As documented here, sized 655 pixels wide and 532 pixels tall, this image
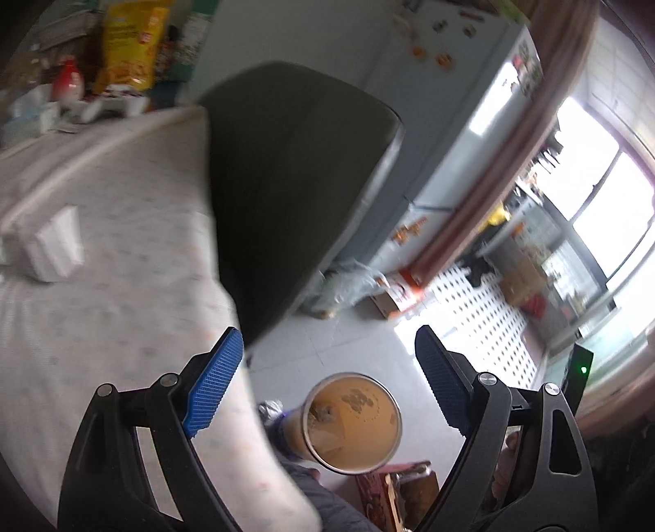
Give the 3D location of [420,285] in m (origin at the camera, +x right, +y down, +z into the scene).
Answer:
(0.532, 0.133, 1.376)

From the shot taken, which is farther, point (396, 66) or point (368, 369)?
point (368, 369)

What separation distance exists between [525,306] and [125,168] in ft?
10.142

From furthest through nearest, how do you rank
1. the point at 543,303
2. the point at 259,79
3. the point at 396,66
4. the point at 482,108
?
the point at 543,303 → the point at 396,66 → the point at 482,108 → the point at 259,79

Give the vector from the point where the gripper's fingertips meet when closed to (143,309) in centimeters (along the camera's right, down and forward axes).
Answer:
(-14.0, 0.2, 2.2)

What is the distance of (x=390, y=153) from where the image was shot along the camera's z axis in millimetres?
322

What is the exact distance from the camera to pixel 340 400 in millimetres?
625

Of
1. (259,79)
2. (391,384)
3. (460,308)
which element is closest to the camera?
(259,79)

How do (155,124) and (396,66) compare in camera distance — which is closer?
(155,124)

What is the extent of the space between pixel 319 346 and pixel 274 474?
89.7cm

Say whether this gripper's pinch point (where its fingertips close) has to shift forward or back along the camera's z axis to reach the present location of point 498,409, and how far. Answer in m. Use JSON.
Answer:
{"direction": "back", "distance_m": 0.079}

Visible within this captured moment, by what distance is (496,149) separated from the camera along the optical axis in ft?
2.806

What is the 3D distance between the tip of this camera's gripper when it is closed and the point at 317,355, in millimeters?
911

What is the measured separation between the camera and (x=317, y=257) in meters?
0.333

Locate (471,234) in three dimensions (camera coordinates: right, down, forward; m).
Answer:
(0.723, -0.138, 1.115)

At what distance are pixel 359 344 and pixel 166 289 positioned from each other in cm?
101.7

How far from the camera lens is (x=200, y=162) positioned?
0.313 m

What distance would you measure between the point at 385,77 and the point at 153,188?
3.262ft

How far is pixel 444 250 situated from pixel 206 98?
1245 mm

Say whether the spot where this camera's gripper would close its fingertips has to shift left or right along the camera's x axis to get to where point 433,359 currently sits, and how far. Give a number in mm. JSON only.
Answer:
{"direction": "right", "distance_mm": 42}

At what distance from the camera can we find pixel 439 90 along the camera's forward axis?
0.665m

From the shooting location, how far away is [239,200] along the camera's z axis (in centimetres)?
48.7

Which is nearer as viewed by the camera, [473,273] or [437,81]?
[437,81]

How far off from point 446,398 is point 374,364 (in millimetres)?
1065

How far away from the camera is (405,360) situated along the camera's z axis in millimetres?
1123

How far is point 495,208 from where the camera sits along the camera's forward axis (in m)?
1.012

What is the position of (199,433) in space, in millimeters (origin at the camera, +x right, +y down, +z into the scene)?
(-82, 109, 118)
